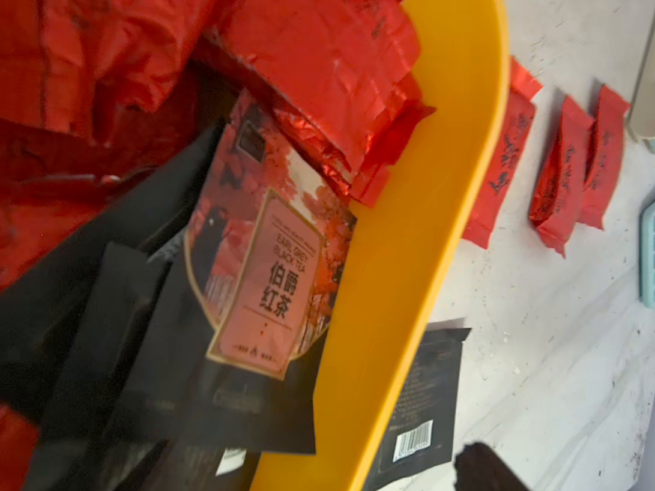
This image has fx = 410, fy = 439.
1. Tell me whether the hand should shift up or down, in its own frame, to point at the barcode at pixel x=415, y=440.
You'd move down.
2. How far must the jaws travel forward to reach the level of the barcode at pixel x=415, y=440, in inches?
4.2 inches forward.
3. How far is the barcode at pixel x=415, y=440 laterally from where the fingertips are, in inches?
Maybe 2.1 inches to the right.
